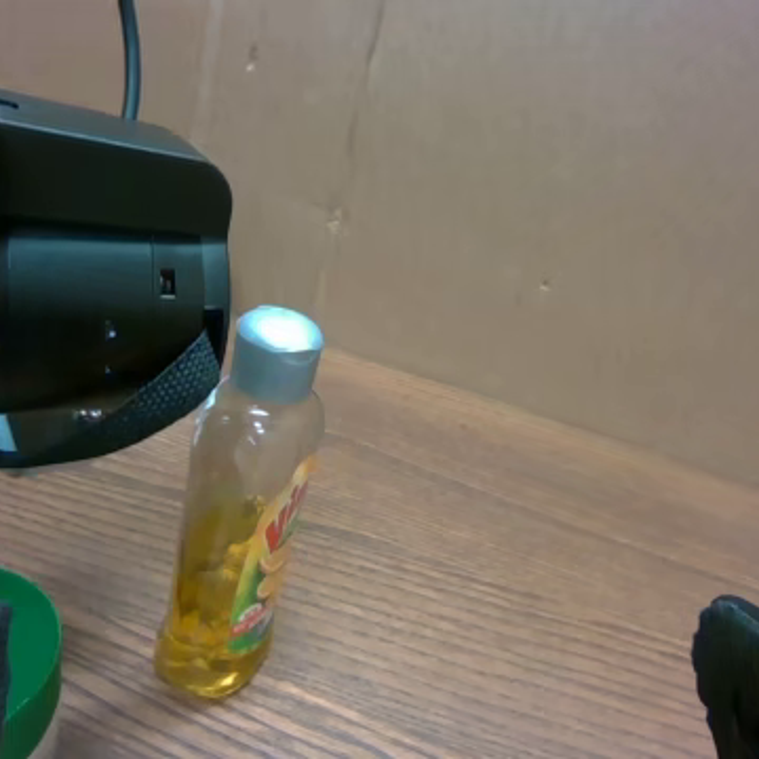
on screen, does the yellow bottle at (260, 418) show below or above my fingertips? Above.
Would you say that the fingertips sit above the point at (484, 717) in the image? Yes.
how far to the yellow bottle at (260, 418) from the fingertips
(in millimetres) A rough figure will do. 152mm.
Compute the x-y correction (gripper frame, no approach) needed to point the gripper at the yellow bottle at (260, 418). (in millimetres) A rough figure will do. Left 39mm; down 42mm.
